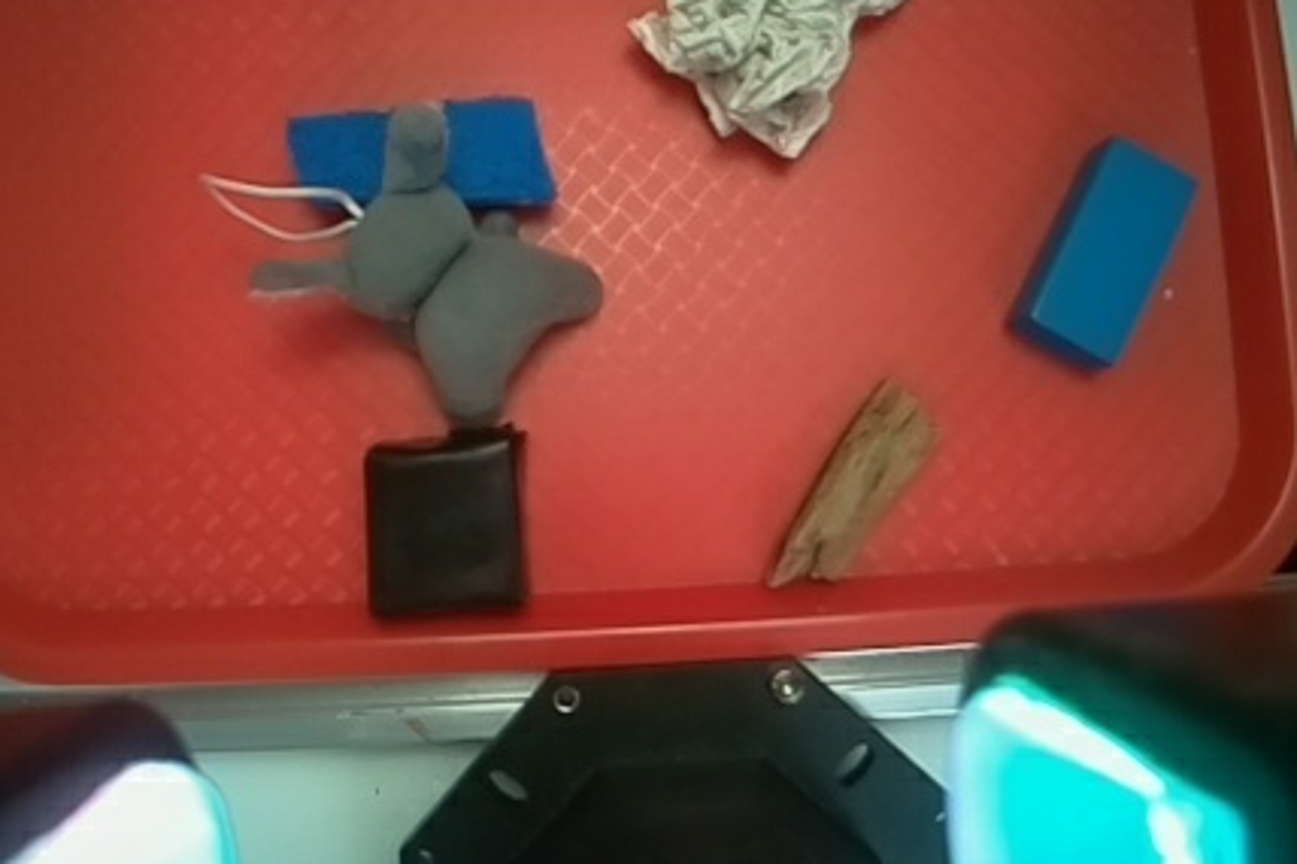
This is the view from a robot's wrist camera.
If the black block at <443, 525> drifted to the right in the image and the blue block at <1104, 250> didn't move, would the two get closer horizontally?
Answer:
Yes.
Someone faces the lens and wants the grey plush toy. Starting from the blue block at <1104, 250>, which way should they reach, their right or left?
Answer:
Right.
If the arm reached for the image centre instead of the grey plush toy, which way would it need to shift to reach the grey plush toy, left or right?
Answer:
Left.
